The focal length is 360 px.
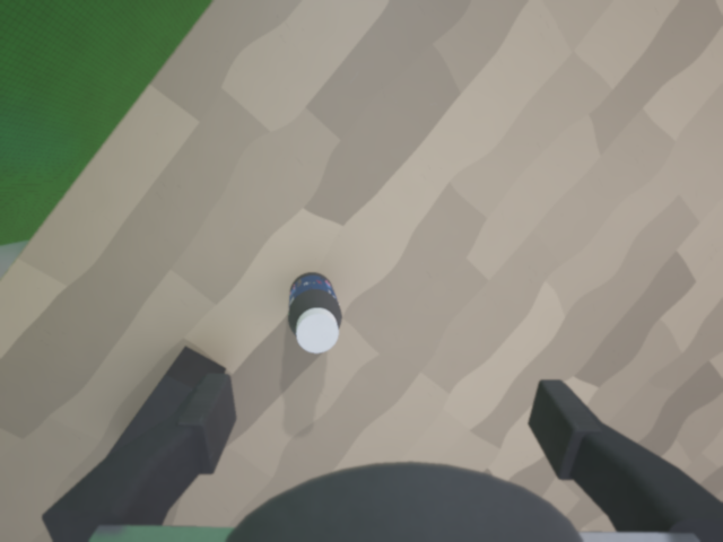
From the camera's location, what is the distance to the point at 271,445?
387 mm

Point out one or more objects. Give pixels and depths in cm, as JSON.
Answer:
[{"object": "bottle", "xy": [314, 312], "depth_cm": 25.9}]

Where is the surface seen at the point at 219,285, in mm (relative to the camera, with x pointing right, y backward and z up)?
(-135, -338, -13)

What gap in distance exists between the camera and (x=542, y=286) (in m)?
0.402

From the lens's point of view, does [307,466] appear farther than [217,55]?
Yes

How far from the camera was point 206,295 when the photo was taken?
33.8 cm

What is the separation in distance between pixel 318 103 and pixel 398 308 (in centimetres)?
21.3

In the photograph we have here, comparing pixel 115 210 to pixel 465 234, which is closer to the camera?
pixel 115 210

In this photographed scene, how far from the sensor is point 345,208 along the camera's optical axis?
34.3cm

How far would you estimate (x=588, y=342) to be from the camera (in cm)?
43.1

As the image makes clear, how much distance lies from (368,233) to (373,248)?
17 mm

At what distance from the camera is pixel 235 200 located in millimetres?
324

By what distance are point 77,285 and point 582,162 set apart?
1.659 ft

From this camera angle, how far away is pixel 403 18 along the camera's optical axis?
1.030ft

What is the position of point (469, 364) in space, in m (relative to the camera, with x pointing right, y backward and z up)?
(0.124, -0.408, -0.107)

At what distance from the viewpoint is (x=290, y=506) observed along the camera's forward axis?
5.8cm

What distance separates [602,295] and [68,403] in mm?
577

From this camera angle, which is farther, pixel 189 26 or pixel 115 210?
pixel 189 26
